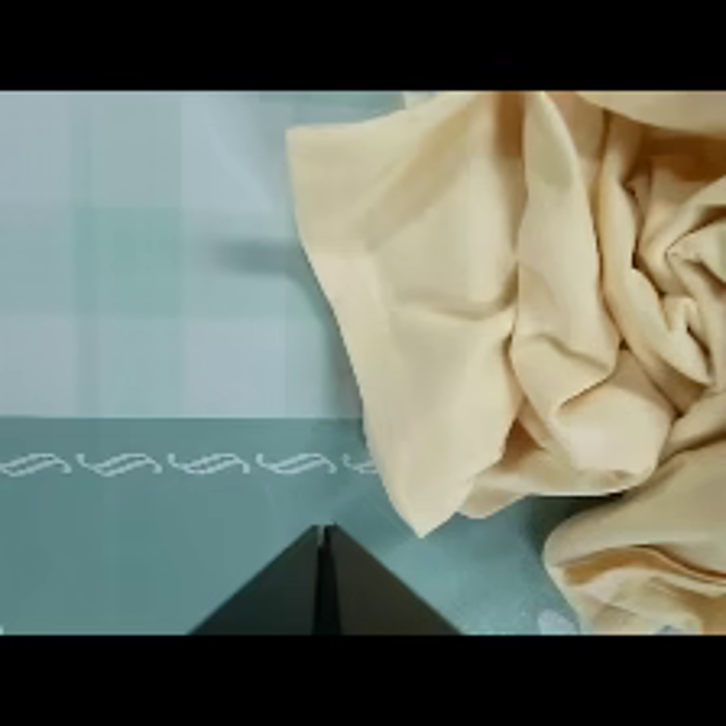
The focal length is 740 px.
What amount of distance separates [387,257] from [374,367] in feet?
0.14

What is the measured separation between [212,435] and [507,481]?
12.3cm

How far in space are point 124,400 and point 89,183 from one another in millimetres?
85

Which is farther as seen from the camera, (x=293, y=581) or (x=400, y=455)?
(x=400, y=455)

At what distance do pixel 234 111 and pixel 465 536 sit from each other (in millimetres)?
203

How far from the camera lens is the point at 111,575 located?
318 mm

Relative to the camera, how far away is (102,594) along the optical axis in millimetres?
320

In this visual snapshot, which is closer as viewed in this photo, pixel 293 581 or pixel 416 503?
pixel 293 581

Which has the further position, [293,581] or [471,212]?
[471,212]

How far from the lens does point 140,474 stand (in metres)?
0.31

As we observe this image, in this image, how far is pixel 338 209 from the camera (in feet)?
0.94

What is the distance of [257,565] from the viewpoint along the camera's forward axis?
32.5cm

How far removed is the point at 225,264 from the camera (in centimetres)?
29.6

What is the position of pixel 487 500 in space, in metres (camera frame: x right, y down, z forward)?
(0.073, 0.041, 0.315)

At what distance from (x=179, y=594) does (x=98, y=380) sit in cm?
10.0

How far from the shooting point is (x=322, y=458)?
12.57 inches

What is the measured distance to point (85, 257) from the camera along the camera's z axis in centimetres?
28.8

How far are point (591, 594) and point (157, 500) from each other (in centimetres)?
19.3

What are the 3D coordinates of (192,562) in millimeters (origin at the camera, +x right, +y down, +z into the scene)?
(-53, 69, 321)

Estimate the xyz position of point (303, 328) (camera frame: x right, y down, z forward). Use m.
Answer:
(-0.005, -0.031, 0.306)

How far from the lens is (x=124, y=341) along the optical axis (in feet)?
0.98
